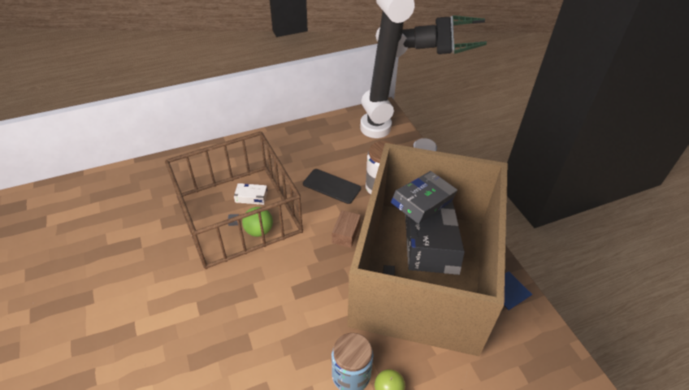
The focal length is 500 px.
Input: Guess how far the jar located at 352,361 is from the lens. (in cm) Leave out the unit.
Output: 97
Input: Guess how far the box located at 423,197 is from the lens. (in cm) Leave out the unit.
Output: 114
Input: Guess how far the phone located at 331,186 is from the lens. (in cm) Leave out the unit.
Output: 145
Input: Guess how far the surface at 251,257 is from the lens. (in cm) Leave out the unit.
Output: 128
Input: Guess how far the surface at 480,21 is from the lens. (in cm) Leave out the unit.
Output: 152
